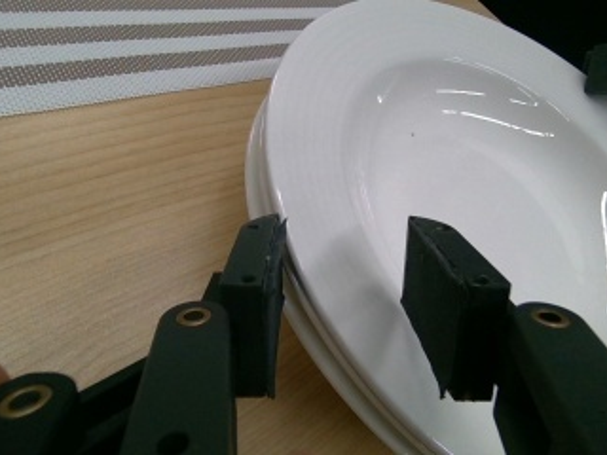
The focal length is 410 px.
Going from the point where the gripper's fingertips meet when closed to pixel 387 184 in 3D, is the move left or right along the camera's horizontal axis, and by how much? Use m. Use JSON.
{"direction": "right", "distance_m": 0.025}

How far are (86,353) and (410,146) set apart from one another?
15.1 cm

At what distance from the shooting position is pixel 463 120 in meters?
0.205

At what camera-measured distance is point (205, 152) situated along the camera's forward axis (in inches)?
7.05

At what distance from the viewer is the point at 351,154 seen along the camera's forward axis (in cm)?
15.2

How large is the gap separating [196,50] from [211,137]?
6.1 cm

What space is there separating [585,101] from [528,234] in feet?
0.266

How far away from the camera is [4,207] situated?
135mm

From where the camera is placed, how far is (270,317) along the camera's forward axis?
0.076m

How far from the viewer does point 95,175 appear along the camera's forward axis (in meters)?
0.153

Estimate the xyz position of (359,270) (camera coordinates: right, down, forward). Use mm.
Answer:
(14, 11, 102)

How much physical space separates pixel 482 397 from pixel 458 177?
0.447ft

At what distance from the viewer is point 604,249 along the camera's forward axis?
0.194 metres

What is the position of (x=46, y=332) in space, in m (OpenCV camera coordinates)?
(-0.075, 0.031, 0.120)

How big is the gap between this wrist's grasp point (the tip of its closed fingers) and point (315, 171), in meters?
0.025

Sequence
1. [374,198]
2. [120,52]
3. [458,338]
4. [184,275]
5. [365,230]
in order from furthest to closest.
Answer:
[120,52] > [374,198] > [184,275] > [365,230] > [458,338]

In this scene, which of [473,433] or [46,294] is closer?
[473,433]

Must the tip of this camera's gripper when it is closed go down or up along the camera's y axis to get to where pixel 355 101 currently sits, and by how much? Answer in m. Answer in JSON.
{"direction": "up", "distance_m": 0.056}

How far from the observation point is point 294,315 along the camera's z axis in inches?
3.83

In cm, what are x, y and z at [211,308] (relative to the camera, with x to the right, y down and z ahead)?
(-1.6, 1.4, 7.1)

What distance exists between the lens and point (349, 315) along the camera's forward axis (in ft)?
0.308

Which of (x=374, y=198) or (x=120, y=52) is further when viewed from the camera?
(x=120, y=52)

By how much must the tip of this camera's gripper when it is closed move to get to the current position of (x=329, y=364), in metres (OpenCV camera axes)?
(-0.005, 0.024, -0.020)

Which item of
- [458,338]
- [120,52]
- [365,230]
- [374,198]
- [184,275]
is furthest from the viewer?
[120,52]

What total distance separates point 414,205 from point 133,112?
12.6cm

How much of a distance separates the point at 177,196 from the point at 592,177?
0.654 feet

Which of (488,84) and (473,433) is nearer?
(473,433)
